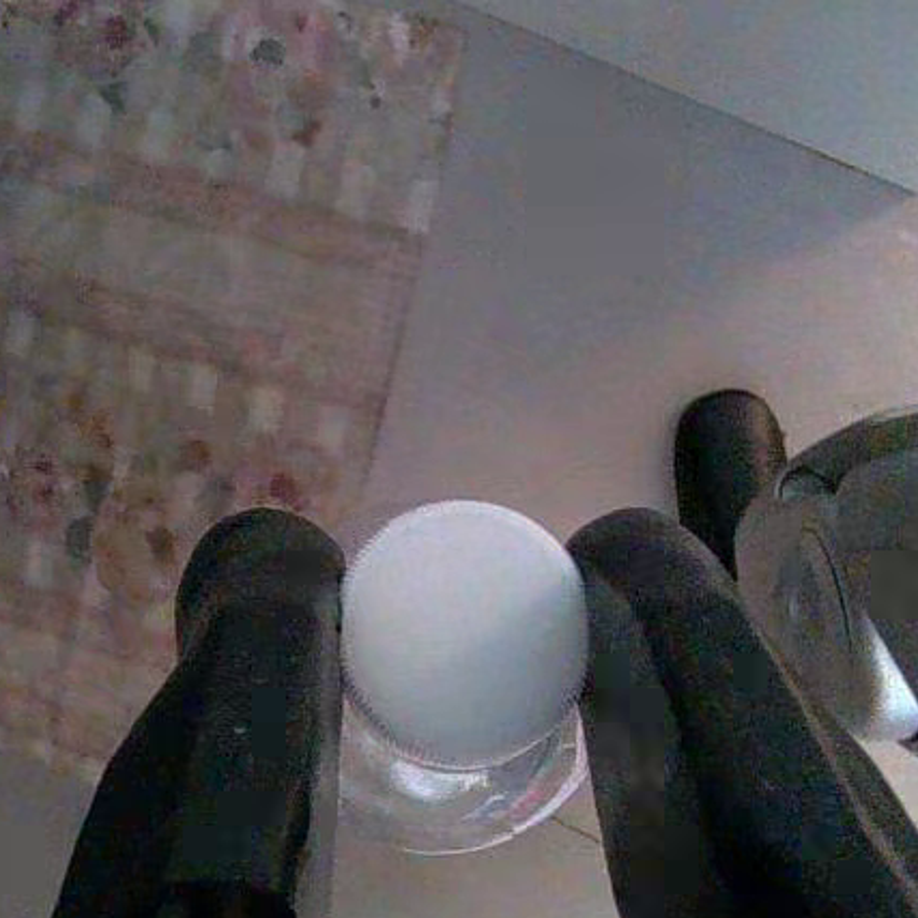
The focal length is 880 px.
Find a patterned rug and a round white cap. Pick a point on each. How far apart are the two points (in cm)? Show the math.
Patterned rug: pixel (132, 366), depth ≈ 68.1 cm
Round white cap: pixel (467, 628), depth ≈ 8.8 cm
Difference in the image plane ≈ 24.8 cm
Depth difference = 68.1 - 8.8 = 59.3 cm
Straight-line distance = √(difference in the image plane² + depth difference²) = √(24.8² + 59.3²) = 64.3 cm
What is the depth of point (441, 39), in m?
0.597
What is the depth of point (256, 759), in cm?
6.0
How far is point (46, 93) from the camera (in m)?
0.656
